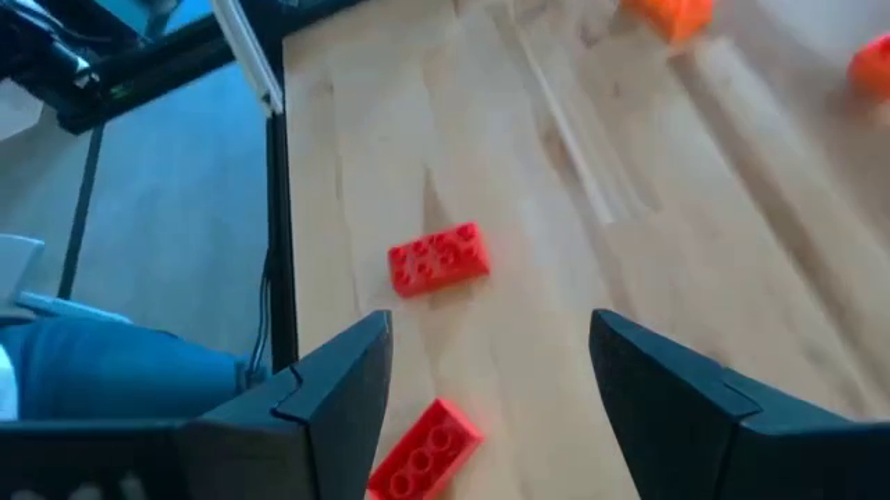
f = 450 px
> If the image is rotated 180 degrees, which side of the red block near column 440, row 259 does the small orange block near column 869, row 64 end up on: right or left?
left
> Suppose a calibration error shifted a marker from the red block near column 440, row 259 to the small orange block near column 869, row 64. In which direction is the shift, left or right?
right
